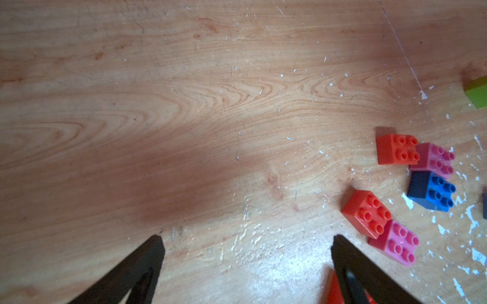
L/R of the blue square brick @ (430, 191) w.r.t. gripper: right
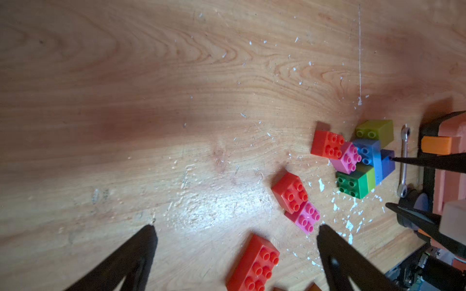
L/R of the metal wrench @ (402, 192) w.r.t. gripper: right
